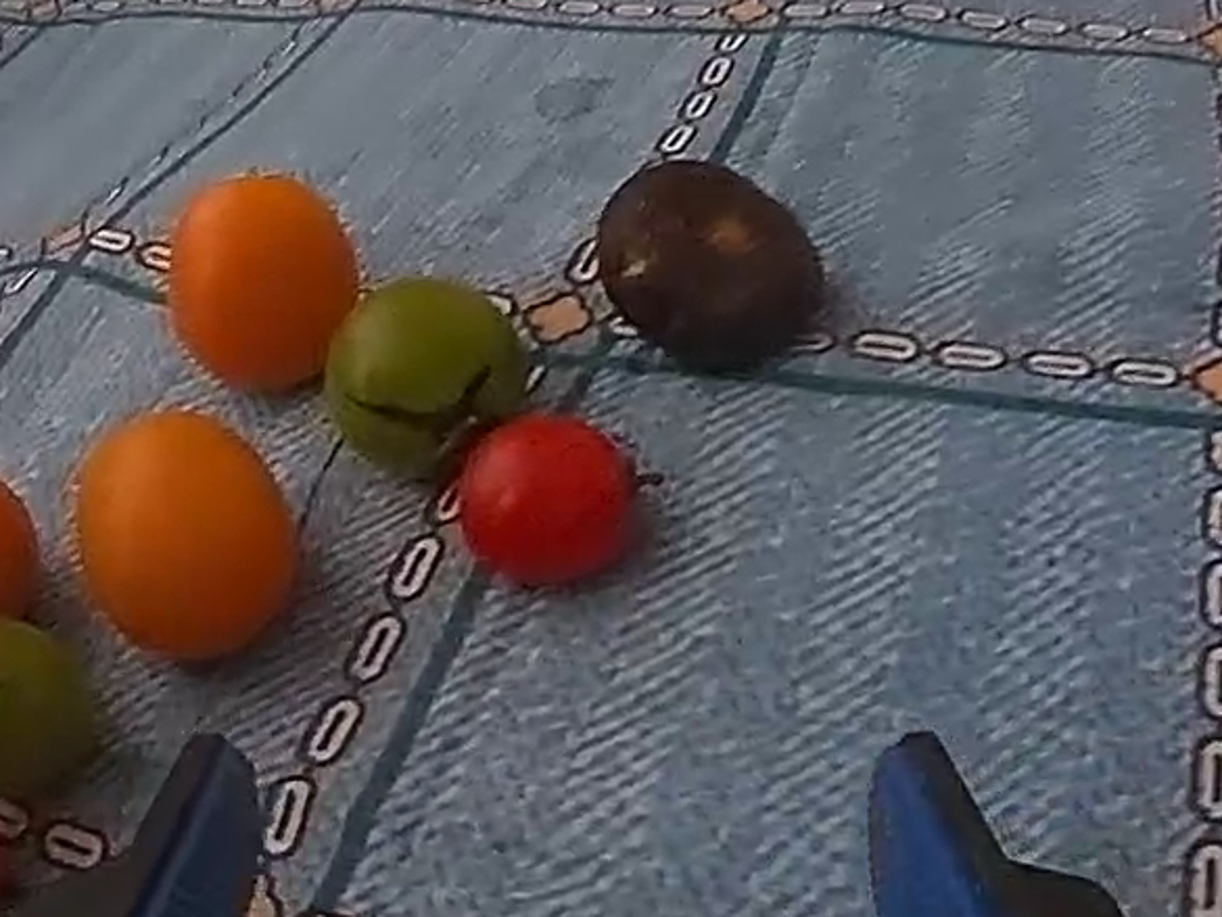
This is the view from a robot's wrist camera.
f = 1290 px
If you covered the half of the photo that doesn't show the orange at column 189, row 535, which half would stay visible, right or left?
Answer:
left
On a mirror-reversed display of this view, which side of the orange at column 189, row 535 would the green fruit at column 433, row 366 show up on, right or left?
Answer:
left
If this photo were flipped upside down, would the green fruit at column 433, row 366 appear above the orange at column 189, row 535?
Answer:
no
